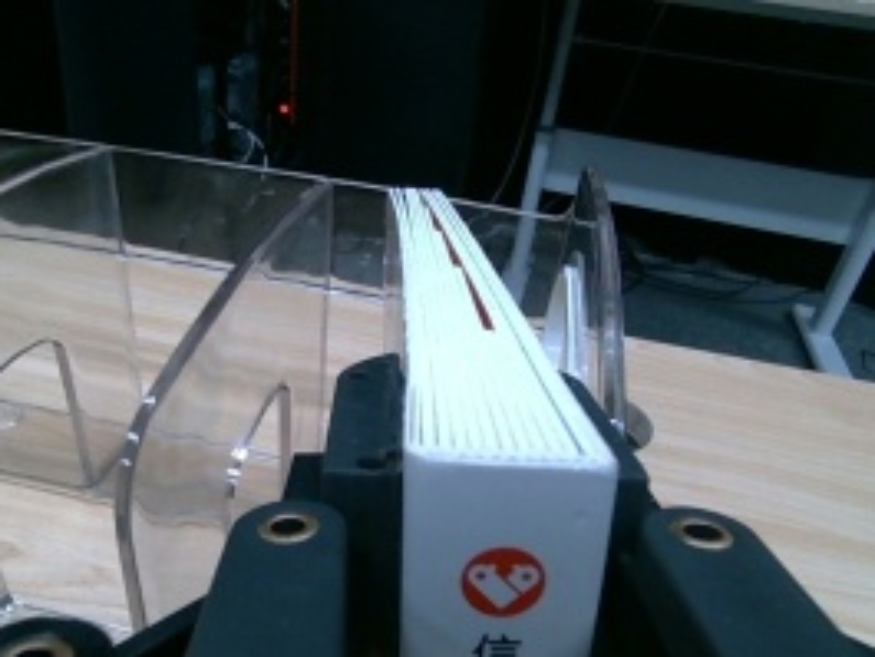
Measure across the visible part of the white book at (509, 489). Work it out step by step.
Real span: about 2.0 cm
Endpoints: (406, 490), (617, 489)
Apparent span = sqrt((617 - 406)^2 + (490 - 489)^2) = 211 px
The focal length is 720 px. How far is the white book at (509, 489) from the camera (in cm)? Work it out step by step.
Distance from the camera = focal length * real span / apparent span = 720 * 2.0 / 211 = 6.8 cm
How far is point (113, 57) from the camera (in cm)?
132.3
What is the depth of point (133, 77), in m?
1.375
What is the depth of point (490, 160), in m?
1.722
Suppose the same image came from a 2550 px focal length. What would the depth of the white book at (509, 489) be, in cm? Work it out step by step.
Distance from the camera = focal length * real span / apparent span = 2550 * 2.0 / 211 = 24.2 cm
